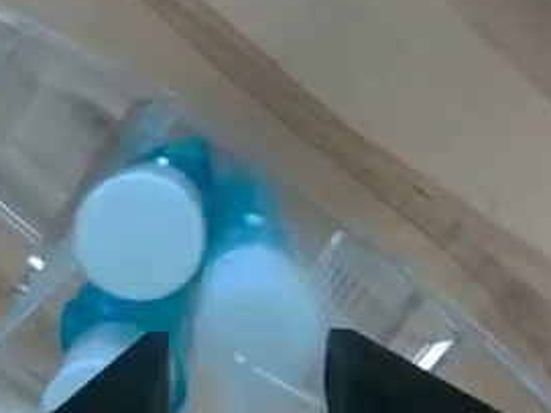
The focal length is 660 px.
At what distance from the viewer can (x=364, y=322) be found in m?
0.216

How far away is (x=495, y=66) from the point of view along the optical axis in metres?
0.206

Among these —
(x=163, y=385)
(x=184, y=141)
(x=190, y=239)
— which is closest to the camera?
(x=163, y=385)

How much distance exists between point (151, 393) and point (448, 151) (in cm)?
15.1

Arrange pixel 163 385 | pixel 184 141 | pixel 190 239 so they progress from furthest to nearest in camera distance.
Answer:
pixel 184 141, pixel 190 239, pixel 163 385

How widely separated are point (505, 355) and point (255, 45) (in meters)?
0.126

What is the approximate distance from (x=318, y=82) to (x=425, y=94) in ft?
0.106

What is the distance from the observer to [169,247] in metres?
0.121

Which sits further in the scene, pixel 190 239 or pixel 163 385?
pixel 190 239

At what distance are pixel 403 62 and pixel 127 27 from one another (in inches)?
3.26

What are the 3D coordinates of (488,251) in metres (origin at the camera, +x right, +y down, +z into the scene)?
(0.066, 0.014, 0.215)

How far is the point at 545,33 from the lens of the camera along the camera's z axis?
0.206 meters

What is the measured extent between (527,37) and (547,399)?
0.115 m

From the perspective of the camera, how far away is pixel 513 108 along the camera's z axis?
0.209m

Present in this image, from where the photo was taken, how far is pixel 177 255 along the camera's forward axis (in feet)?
0.399

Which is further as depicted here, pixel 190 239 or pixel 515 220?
pixel 515 220

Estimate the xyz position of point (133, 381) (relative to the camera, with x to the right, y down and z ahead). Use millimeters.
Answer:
(-18, 22, 81)

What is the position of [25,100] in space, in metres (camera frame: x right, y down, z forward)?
(-0.077, -0.033, 0.198)

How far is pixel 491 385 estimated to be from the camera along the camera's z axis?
0.727ft

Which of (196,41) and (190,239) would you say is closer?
(190,239)

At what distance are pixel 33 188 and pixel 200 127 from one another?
0.184ft

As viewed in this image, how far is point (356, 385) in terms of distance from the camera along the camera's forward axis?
0.091 metres

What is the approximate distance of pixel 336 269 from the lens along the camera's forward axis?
21.2 centimetres
